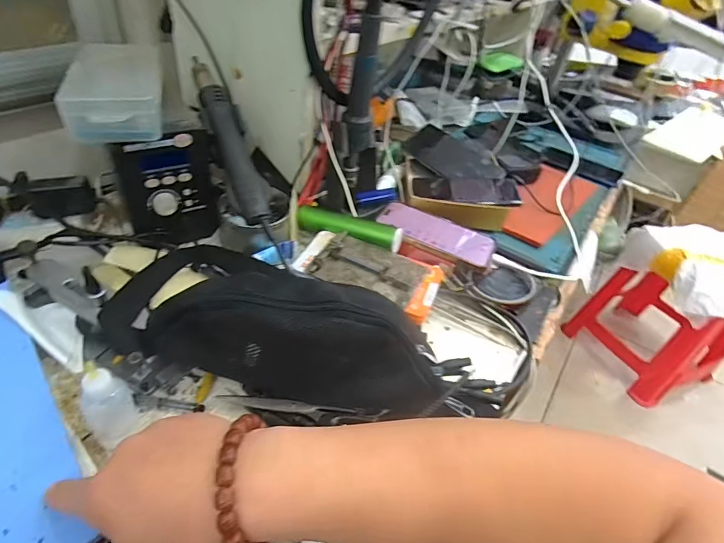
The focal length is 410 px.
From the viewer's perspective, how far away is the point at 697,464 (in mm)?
1345

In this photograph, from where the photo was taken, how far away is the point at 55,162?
2.027ft

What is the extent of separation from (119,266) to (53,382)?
15.0 cm

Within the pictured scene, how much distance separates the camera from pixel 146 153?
0.450 meters

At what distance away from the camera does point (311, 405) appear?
38.7 cm

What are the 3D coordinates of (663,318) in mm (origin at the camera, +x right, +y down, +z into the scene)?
(1166, 183, 1725)

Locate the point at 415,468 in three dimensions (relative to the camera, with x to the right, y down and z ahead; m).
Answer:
(0.029, 0.111, 0.238)

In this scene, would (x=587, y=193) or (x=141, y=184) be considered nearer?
(x=141, y=184)

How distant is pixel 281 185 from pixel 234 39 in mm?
202

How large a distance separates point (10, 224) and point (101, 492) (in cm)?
41.6

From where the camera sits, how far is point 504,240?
2.102ft

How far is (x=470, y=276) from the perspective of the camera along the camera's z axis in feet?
1.846

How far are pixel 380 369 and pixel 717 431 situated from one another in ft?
5.154

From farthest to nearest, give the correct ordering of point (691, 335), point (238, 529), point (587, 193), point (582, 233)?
point (691, 335) > point (587, 193) > point (582, 233) > point (238, 529)

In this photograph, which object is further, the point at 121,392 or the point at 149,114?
the point at 149,114

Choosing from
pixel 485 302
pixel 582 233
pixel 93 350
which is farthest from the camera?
pixel 582 233

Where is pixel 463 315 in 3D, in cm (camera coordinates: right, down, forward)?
(12.5, 5.5, 53.1)

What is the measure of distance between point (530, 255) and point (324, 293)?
37.5 centimetres

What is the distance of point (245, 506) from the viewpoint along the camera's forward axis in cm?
21.6

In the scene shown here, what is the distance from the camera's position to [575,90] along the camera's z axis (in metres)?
1.184

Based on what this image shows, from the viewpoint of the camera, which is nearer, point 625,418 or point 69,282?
point 69,282

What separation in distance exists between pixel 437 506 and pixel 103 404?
0.847ft

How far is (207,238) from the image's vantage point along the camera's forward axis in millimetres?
539
